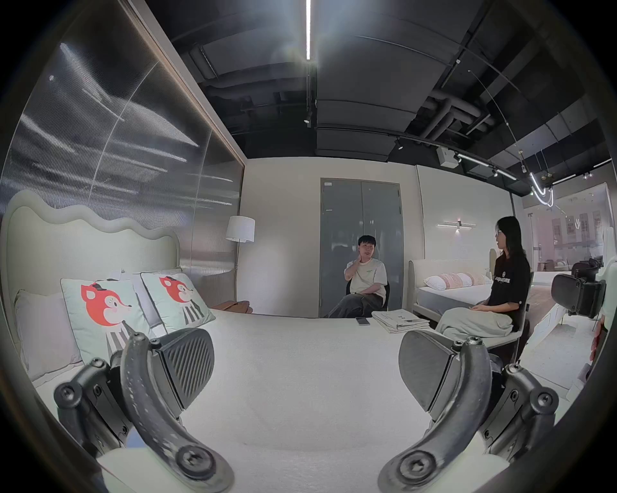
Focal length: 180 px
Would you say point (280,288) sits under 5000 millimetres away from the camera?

Yes.

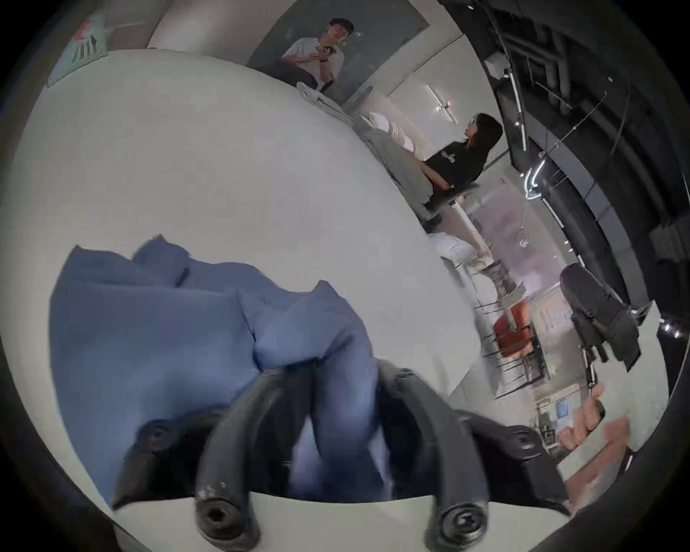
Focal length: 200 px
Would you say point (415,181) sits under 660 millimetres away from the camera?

No.

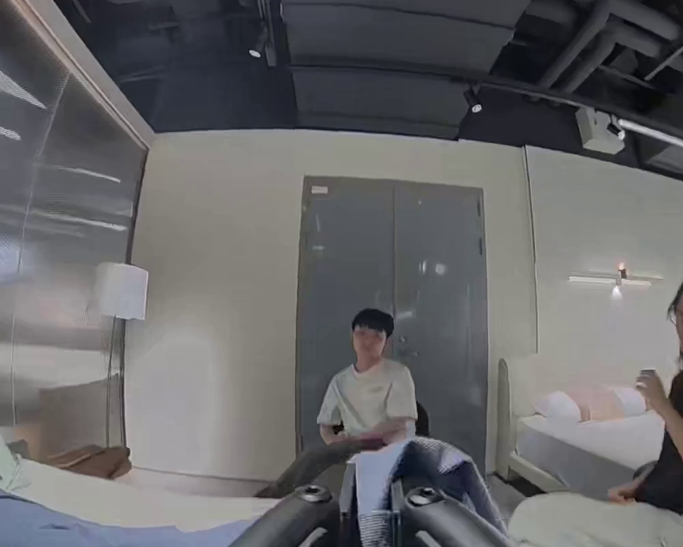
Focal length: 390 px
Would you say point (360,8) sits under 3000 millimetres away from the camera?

Yes.

